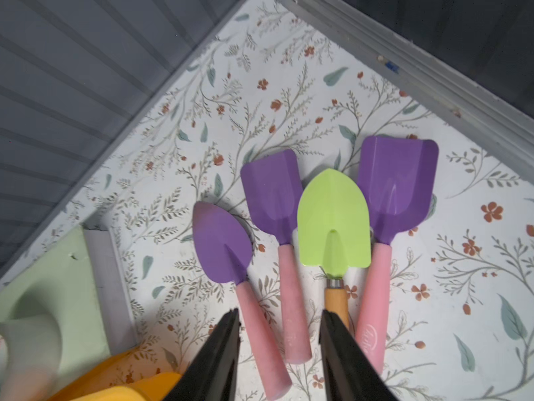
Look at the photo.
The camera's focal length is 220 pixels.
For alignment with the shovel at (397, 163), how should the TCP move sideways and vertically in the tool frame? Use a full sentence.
For a straight-on approach to the shovel at (397, 163), shift the end effector 4.5 inches right and 0.6 inches up.
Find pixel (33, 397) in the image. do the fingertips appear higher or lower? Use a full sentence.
The fingertips are higher in the image.
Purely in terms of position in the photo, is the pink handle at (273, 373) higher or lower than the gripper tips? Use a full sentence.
In the photo, the pink handle at (273, 373) appears lower than the gripper tips.
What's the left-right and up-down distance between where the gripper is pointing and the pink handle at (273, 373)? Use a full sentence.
In its own frame, the gripper should go toward the pink handle at (273, 373) by 0.4 inches left and 5.6 inches down.
